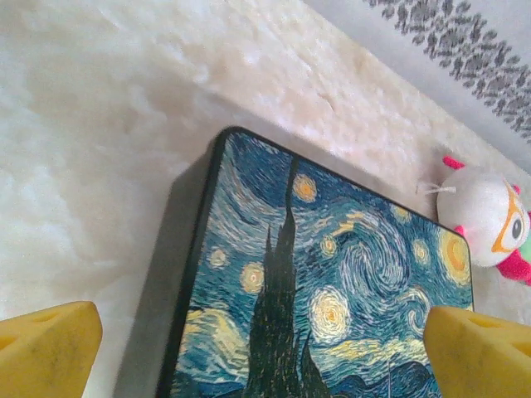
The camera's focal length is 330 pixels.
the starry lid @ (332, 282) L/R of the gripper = right
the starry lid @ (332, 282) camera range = 18.9 cm
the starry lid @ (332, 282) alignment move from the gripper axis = 4.0 cm right, 5.3 cm down
